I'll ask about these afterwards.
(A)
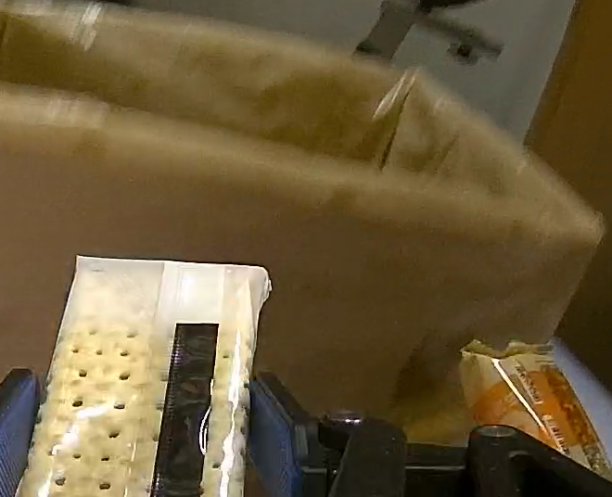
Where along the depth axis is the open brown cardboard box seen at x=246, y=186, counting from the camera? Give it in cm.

23.5 cm

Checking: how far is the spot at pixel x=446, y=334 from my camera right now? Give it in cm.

30.6 cm

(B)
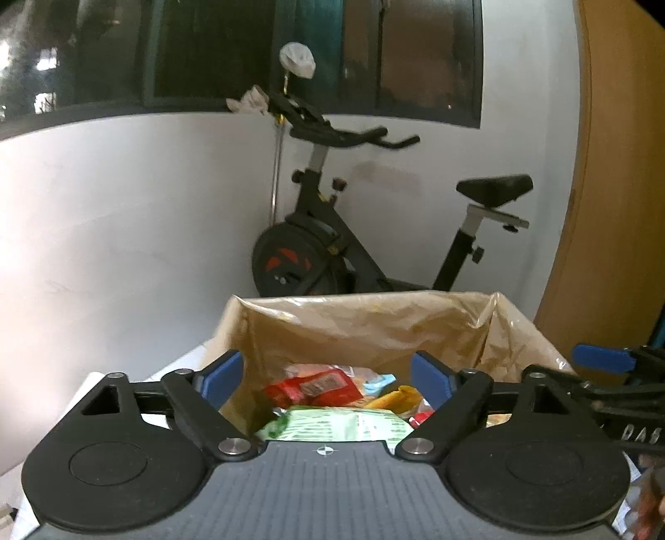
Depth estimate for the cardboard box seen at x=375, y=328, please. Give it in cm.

31.5 cm

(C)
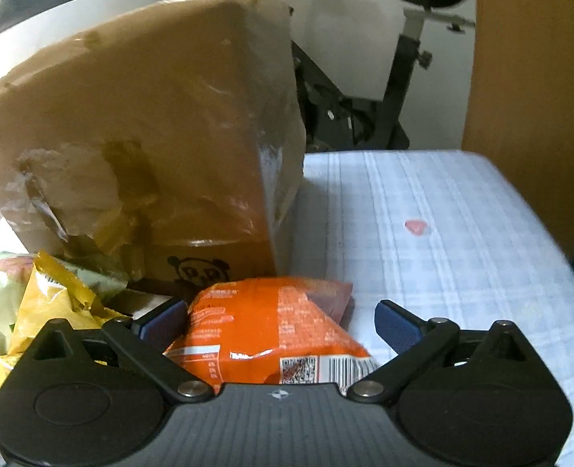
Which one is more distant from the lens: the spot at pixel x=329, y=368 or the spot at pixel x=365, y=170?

the spot at pixel x=365, y=170

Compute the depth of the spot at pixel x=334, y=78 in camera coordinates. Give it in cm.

119.3 cm

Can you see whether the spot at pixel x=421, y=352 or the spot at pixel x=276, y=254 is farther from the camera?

the spot at pixel x=276, y=254

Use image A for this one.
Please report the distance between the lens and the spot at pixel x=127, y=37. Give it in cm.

38.3 cm

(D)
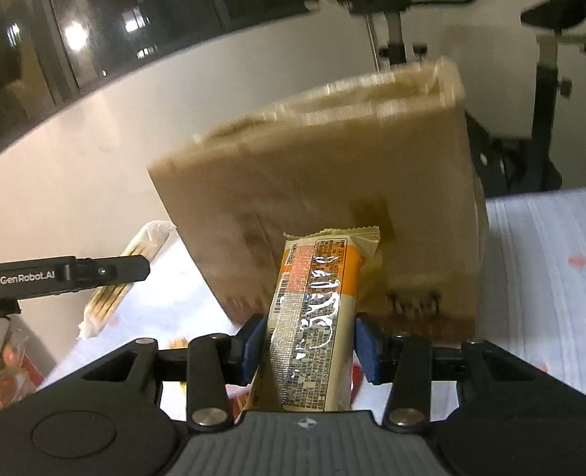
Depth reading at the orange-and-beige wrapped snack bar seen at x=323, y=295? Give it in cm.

14.0 cm

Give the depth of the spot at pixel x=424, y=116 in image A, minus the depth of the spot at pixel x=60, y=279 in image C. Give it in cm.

30.6 cm

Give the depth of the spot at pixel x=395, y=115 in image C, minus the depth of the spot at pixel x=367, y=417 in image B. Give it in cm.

63.9 cm

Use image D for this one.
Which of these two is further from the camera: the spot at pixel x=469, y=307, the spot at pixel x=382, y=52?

the spot at pixel x=382, y=52

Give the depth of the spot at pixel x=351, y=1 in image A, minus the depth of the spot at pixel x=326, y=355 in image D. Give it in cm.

118.7 cm

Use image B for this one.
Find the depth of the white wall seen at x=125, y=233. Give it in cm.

87.3 cm

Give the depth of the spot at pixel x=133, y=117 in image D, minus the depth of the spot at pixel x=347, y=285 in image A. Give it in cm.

79.1 cm

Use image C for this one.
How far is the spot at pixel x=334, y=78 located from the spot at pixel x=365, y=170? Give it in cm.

102.7 cm

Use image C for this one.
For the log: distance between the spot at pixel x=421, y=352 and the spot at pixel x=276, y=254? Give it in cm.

12.6 cm

